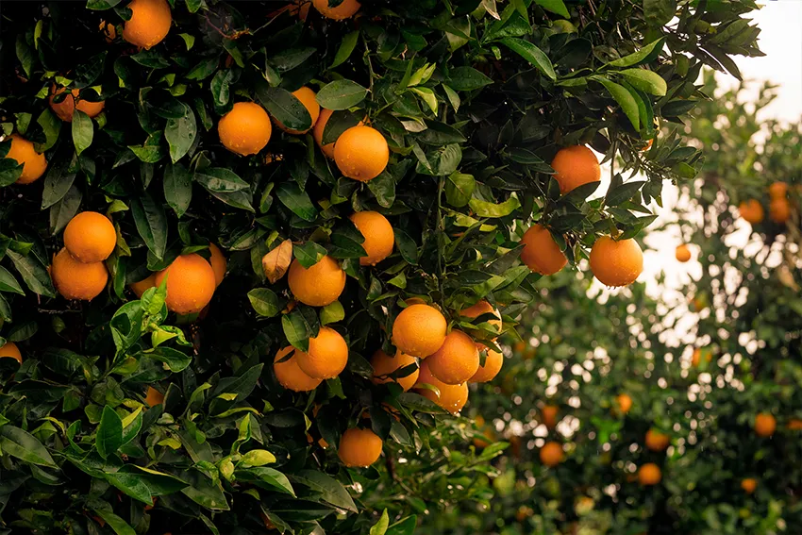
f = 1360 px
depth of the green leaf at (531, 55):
1.74 m
